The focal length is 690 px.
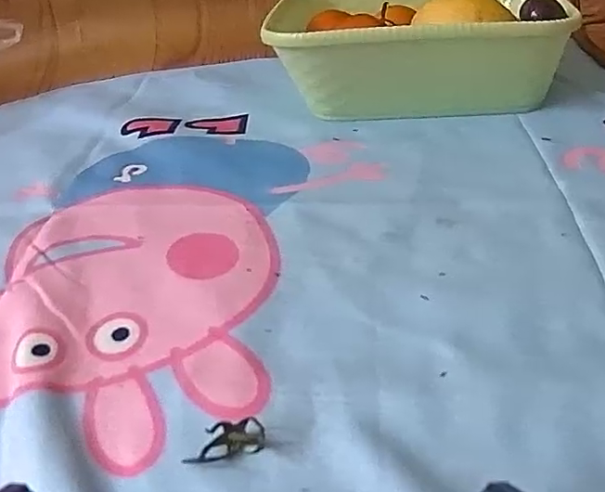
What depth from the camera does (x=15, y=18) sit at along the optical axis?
0.533 meters

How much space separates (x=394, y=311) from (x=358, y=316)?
1.2 centimetres

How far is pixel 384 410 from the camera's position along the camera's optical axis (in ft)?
0.627

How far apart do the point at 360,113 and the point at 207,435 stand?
0.216 metres

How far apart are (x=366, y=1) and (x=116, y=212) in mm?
253

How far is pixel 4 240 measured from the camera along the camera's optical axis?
307 millimetres

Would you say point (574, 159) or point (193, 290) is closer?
point (193, 290)

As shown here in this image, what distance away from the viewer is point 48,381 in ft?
0.708

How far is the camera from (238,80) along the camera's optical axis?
442 millimetres

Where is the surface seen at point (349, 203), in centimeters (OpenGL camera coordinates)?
(1.9, 1.8, -28.8)

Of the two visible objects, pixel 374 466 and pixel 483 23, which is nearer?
pixel 374 466

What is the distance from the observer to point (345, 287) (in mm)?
241

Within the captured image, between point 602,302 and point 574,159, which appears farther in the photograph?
point 574,159

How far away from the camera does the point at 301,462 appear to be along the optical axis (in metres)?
0.180

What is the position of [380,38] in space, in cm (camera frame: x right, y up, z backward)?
(3.8, 10.0, -32.0)

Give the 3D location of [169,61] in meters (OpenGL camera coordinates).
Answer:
(-0.101, 0.145, -0.519)

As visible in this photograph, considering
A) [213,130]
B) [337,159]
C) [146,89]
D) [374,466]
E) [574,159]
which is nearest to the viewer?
[374,466]

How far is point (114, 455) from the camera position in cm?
18.9

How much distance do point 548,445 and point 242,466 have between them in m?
0.084

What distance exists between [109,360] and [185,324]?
0.029 metres

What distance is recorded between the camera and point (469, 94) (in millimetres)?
341

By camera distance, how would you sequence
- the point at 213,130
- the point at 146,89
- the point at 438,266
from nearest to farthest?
the point at 438,266 < the point at 213,130 < the point at 146,89

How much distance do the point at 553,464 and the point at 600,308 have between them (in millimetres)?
66
